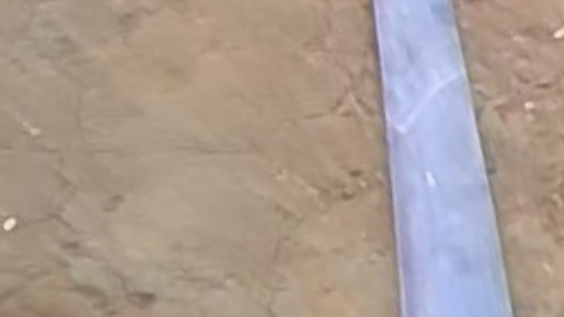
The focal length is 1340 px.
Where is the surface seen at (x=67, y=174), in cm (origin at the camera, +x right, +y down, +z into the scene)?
(-11.3, 0.9, 72.8)

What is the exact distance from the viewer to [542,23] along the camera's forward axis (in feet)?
2.735

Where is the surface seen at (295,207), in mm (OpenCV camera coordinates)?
(7, 25, 697)

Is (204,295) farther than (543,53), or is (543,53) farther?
(543,53)

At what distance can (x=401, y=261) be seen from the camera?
62.6cm

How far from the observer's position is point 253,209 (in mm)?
693

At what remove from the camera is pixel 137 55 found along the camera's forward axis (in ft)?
2.710

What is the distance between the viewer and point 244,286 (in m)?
0.648

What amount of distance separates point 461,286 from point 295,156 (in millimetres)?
156

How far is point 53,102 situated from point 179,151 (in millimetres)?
90

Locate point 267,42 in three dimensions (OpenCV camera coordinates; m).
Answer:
(-0.009, -0.070, 0.819)

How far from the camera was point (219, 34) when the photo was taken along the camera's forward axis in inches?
32.88

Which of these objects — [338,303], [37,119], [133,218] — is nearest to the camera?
[338,303]

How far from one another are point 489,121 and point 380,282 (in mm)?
152

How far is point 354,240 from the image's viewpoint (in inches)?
26.37

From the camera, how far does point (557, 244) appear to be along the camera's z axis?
66.4cm

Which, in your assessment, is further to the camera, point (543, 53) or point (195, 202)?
point (543, 53)

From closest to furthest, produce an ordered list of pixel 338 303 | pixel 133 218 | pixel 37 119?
pixel 338 303 < pixel 133 218 < pixel 37 119

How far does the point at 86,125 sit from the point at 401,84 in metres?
0.177

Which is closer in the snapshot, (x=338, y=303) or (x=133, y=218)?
(x=338, y=303)

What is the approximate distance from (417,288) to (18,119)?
0.273 m

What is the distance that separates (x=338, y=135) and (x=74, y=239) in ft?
0.513

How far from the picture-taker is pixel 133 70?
0.805 metres
